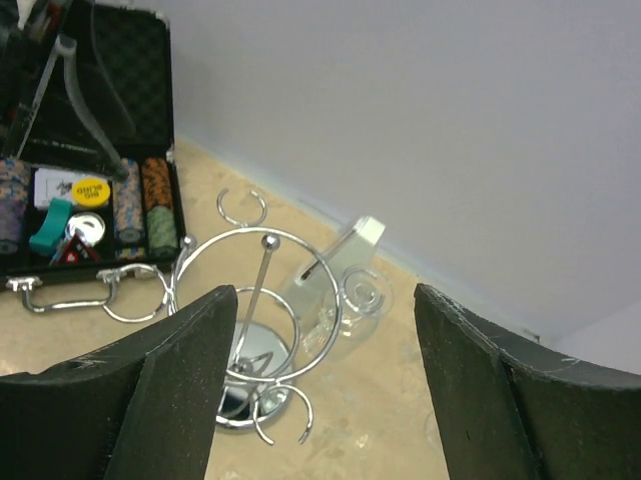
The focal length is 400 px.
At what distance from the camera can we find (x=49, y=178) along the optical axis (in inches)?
22.39

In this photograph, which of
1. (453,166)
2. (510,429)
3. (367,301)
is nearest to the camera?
(510,429)

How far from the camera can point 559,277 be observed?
2.082 feet

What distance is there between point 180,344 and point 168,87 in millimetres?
614

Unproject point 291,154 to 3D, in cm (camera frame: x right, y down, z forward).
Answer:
(-6.4, -16.2, 69.6)

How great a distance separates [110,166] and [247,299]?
0.304 m

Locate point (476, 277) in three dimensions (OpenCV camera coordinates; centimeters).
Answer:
(26.7, 5.7, 70.9)

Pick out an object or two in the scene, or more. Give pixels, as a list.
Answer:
- clear wine glass [363, 294]

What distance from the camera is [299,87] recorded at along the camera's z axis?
60.5cm

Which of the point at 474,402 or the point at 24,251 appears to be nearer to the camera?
the point at 474,402

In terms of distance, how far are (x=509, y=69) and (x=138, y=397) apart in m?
0.532

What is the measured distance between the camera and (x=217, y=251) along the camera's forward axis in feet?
2.036

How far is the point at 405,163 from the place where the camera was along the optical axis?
0.616 m

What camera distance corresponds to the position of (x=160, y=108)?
619 millimetres

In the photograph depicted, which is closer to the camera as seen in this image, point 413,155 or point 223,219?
point 413,155

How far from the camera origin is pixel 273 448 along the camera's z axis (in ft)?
1.595

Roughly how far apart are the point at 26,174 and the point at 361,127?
0.489 meters

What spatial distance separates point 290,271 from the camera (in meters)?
0.641
